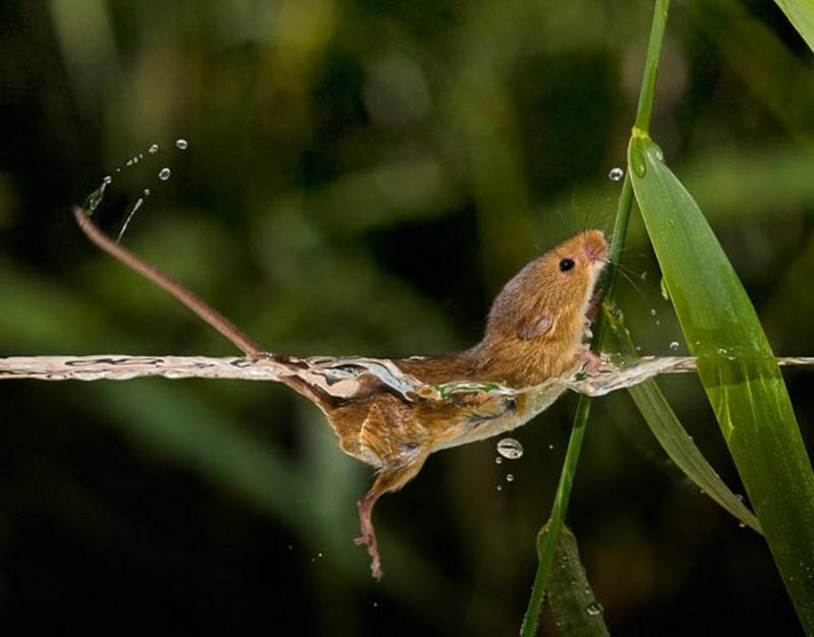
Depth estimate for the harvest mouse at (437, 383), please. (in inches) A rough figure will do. About 14 in
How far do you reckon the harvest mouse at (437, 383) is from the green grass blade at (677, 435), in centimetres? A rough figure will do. About 5 cm
